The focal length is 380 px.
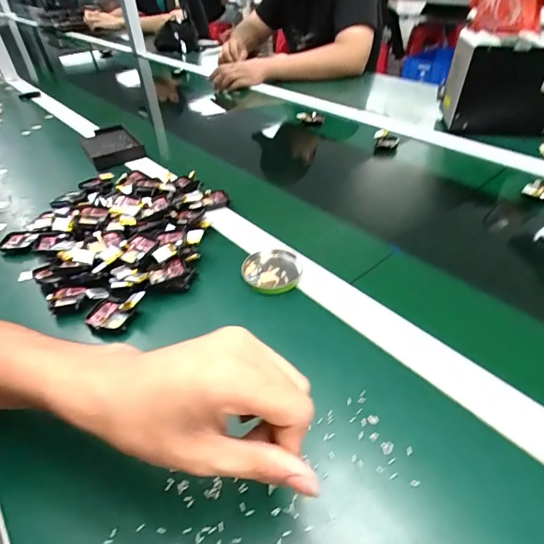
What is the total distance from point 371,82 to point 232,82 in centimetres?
43.3

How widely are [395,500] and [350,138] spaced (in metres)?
1.38

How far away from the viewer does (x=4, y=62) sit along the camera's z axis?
117.6 cm

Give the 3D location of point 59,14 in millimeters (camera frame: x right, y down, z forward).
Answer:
(-980, -1185, 1728)

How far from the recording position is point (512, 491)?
9.70 inches

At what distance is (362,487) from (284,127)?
1.15 metres

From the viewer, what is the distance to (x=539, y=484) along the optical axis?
0.25 metres

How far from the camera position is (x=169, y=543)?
0.24 m

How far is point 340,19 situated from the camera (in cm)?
113.8

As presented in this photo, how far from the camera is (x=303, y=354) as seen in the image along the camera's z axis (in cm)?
34.2

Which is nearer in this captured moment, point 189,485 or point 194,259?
point 189,485

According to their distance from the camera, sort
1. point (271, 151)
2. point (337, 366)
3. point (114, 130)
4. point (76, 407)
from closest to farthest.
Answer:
point (76, 407)
point (337, 366)
point (114, 130)
point (271, 151)

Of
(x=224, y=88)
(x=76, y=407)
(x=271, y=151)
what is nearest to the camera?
(x=76, y=407)

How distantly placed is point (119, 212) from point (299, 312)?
262 millimetres

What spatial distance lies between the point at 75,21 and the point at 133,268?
173.1 cm

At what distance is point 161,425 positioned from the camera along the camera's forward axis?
178 mm

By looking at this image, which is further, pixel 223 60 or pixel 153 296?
pixel 223 60

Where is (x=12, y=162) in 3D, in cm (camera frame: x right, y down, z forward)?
(-60.5, -25.4, 87.3)

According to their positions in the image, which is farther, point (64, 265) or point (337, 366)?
point (64, 265)

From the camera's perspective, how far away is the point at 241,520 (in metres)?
0.24

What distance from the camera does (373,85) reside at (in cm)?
112.0

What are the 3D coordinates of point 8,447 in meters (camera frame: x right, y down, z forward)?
(-0.209, 0.140, 0.298)

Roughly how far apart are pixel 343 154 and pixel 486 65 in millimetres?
926
